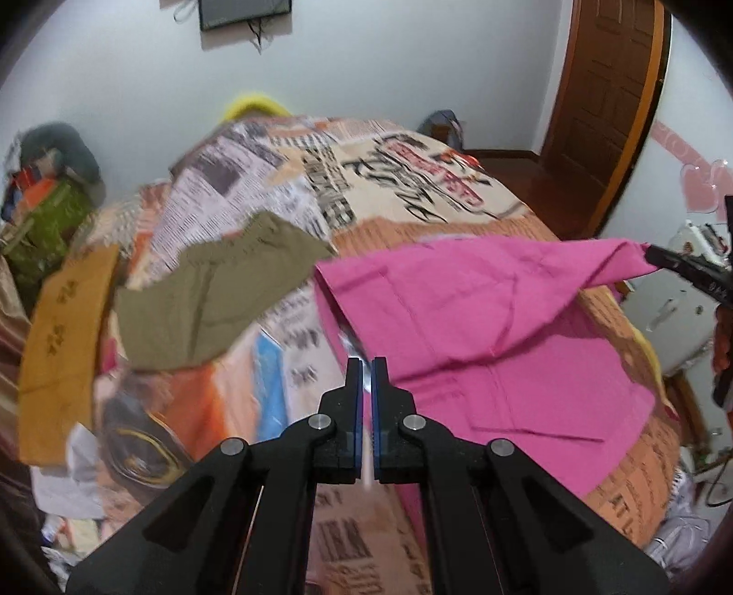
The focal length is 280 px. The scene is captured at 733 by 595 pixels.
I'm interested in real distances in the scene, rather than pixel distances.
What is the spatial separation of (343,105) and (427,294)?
1.413m

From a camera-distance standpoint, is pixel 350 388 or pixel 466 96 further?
pixel 466 96

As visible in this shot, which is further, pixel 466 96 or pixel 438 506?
pixel 466 96

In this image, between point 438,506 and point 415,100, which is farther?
point 415,100

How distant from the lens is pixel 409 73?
1.165 m

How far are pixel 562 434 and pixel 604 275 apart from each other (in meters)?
0.146

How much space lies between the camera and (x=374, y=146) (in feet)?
1.846

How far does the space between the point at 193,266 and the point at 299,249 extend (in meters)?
0.167

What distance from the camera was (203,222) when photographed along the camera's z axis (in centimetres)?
44.0

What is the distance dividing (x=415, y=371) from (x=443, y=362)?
0.072ft

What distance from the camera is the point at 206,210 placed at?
0.450 metres

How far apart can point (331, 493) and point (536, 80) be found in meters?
2.467

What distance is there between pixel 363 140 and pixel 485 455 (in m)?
0.650

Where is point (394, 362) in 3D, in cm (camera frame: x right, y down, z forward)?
(2.0, 4.6, 19.5)

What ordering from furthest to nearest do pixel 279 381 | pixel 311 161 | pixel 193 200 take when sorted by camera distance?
pixel 311 161, pixel 193 200, pixel 279 381

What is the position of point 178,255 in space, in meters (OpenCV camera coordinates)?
(-0.307, -0.068, 0.385)

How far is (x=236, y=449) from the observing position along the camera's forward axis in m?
0.064

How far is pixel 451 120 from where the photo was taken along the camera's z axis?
1.317 m

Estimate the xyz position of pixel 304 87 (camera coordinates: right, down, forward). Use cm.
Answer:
(-30.1, -102.0, 106.8)

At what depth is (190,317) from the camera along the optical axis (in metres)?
0.319

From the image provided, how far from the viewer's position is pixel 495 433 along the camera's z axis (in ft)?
0.542

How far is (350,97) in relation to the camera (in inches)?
46.99

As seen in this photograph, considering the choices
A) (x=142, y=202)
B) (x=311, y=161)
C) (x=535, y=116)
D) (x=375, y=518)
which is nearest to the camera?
(x=375, y=518)
